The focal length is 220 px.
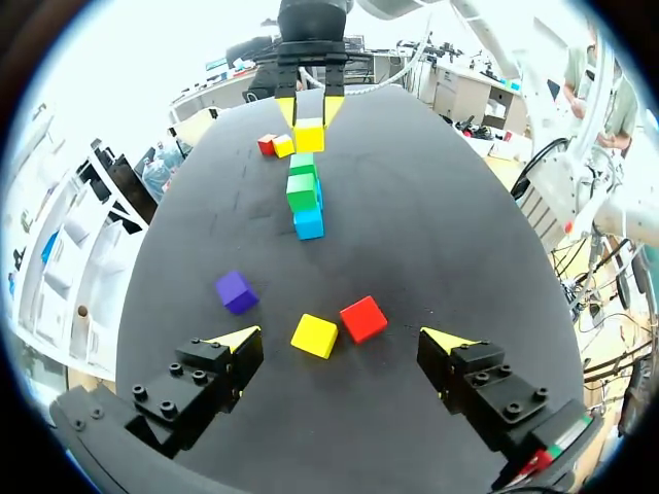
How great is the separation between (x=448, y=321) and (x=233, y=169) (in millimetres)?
428

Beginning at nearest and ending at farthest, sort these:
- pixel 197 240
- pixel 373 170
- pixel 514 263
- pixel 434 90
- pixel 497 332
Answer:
pixel 497 332 < pixel 514 263 < pixel 197 240 < pixel 373 170 < pixel 434 90

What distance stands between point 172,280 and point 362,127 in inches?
18.07

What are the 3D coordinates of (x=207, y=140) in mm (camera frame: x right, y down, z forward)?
(-378, -319, 478)

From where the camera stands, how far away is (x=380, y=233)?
0.257 metres

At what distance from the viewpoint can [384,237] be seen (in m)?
0.254

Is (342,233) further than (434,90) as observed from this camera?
No

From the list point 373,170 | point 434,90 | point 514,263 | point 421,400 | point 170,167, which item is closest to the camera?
point 421,400

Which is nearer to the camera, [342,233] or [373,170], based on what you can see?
[342,233]

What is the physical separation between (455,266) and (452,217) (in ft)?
0.251

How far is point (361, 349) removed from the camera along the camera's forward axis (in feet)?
0.617

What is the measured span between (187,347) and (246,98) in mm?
2162

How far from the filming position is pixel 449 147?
1.193 feet

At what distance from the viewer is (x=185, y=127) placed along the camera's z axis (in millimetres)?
1118

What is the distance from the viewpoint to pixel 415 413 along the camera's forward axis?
0.489 ft

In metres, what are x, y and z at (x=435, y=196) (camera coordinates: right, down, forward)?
(0.139, -0.081, 0.288)

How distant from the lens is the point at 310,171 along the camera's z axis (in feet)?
0.826

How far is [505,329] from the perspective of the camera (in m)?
0.178

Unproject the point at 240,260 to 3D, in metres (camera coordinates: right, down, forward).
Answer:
(-0.123, 0.011, 0.249)

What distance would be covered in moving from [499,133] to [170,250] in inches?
101.41

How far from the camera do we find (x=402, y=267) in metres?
0.231

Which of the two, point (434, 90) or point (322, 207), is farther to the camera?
point (434, 90)

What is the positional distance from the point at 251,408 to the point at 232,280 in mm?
133
